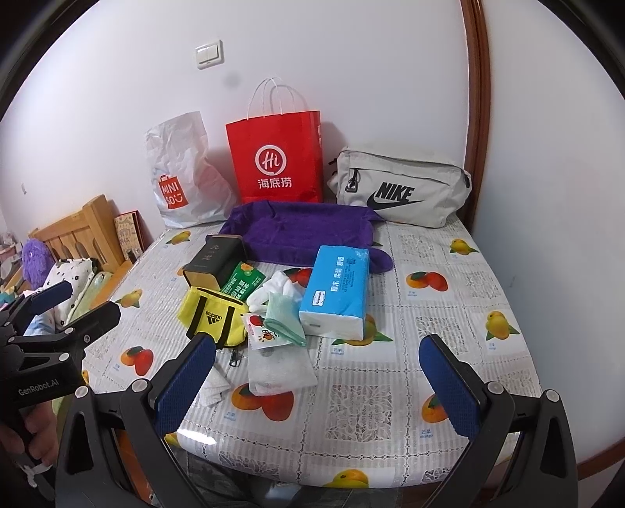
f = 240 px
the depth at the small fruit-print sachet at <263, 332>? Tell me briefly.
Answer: About 0.306 metres from the camera.
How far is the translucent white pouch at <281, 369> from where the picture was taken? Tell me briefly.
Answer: 0.285 metres, roughly.
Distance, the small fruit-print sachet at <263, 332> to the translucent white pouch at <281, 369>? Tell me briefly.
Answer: About 0.055 metres.
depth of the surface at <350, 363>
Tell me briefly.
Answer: Approximately 0.307 metres.
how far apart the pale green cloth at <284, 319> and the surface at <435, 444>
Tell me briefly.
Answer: About 0.254 metres.
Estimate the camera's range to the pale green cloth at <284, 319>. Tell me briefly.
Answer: Roughly 0.306 metres from the viewpoint.
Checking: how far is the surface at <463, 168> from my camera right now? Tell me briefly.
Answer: It's 0.644 metres away.
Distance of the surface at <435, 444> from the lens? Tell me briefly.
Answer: About 0.200 metres.
